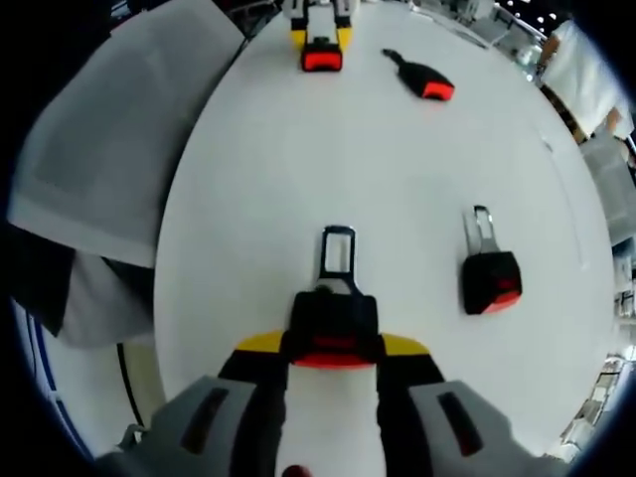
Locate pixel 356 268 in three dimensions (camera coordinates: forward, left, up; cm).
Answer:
(13.8, -2.1, -1.8)

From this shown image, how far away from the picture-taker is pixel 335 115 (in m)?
0.17

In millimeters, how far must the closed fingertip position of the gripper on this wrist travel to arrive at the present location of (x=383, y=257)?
64

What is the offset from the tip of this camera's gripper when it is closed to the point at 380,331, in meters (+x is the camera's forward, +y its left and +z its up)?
(0.002, -0.033, 0.003)

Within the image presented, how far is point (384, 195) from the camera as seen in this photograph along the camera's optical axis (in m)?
0.15

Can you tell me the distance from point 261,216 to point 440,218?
0.14 m

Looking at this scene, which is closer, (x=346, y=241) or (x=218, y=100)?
(x=346, y=241)

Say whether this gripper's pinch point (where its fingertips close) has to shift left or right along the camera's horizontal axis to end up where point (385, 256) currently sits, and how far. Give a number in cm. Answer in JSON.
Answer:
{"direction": "right", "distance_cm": 3.8}

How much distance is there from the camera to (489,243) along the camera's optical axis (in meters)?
0.14

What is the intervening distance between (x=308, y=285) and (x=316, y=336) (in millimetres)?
37

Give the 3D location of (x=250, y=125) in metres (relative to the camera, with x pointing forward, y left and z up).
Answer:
(0.171, 0.071, 0.113)

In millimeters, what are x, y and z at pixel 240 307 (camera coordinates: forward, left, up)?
(130, 57, -44)

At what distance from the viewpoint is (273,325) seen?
12.8 cm

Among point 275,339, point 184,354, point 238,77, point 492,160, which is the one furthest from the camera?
point 238,77

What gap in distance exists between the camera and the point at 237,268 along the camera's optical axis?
5.38 inches

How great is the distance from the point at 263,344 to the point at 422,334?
4.21 inches

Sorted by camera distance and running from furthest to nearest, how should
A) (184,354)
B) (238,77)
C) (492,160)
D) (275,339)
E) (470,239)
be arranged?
1. (238,77)
2. (492,160)
3. (470,239)
4. (184,354)
5. (275,339)

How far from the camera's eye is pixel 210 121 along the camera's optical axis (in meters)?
0.17

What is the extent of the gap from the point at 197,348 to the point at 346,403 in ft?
0.38

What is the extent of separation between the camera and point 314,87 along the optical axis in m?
0.19

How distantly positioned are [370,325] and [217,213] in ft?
0.44

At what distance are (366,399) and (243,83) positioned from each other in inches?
13.58

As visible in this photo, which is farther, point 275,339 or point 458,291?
point 458,291

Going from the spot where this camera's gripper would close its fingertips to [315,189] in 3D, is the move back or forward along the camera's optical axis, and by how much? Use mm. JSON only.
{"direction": "forward", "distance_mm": 28}

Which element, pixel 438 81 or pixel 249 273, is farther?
pixel 438 81

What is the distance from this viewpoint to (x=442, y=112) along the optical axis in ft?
0.61

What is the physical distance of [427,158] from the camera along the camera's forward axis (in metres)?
0.17
